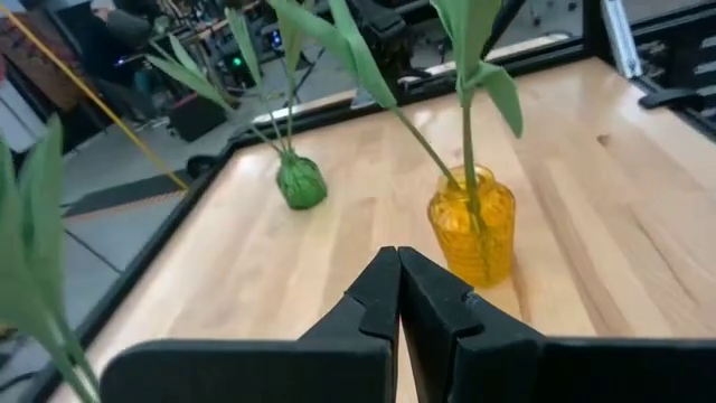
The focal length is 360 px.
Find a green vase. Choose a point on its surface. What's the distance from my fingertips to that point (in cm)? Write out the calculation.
Where the fingertips would meet: at (394, 268), depth ≈ 11.0 cm
Green vase: at (299, 178), depth ≈ 52.4 cm
Forward = object depth − fingertip depth = 52.4 − 11.0 = 41.4 cm
Right of the fingertips ≈ -9.9 cm
Down from the fingertips ≈ -5.7 cm
Distance = √(forward² + right² + down²) = √(41.4² + (-9.9)² + (-5.7)²) = 42.9 cm
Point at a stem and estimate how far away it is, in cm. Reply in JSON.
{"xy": [396, 111], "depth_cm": 28.1}
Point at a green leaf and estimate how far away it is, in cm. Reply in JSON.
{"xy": [237, 21], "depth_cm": 49.4}
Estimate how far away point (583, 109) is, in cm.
51.9
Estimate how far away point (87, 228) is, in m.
2.955
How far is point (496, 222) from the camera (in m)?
0.302
